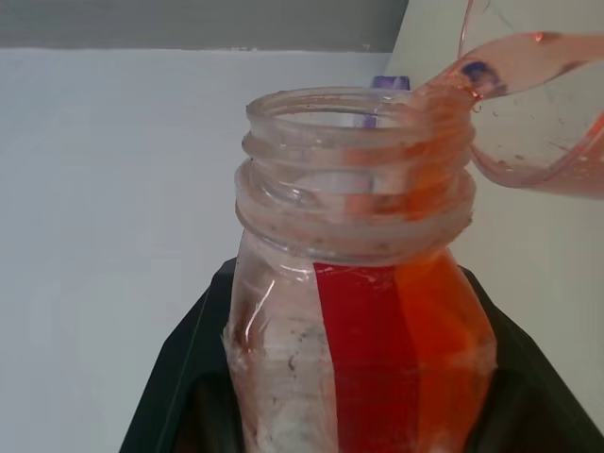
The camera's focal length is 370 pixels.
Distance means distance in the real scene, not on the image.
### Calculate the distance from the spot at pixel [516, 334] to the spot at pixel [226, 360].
Approximately 0.057 m.

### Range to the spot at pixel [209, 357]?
The spot at pixel [209, 357] sits about 0.063 m away.

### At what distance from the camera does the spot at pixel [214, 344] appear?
Roughly 0.065 m.

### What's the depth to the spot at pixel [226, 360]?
Close to 0.063 m.

